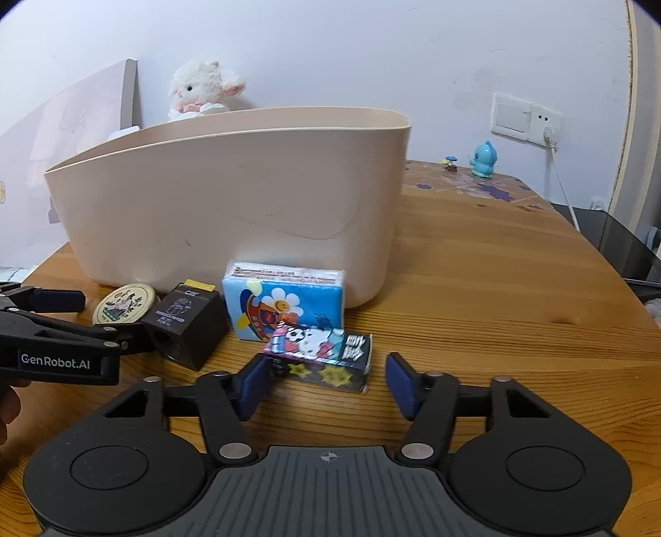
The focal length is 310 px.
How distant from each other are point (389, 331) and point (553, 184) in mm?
644

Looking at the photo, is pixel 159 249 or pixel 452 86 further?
pixel 452 86

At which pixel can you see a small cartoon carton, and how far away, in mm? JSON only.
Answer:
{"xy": [320, 357], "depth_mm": 131}

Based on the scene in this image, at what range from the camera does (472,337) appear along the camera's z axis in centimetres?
18.6

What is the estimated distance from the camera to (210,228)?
0.517ft

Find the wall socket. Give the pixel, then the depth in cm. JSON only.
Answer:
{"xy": [525, 118], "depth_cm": 46.6}

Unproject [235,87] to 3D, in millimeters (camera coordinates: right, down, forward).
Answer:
(-170, -365, 444)

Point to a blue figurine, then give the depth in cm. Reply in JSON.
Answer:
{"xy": [483, 159], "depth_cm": 48.6}

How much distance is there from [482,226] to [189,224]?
0.310 m

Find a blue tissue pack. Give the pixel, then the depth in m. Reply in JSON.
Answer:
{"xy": [285, 304], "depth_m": 0.158}

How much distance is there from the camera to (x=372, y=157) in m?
0.133

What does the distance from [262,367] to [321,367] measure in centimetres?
2.8

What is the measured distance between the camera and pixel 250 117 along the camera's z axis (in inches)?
11.53

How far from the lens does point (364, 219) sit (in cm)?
15.5

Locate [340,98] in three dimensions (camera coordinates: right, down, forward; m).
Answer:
(0.018, -0.375, 0.515)

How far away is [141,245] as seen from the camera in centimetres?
17.2

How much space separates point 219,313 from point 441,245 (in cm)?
21.2

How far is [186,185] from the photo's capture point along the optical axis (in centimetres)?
14.1

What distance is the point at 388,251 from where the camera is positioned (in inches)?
7.29

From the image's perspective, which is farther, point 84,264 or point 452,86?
point 452,86

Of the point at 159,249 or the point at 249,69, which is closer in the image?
the point at 159,249
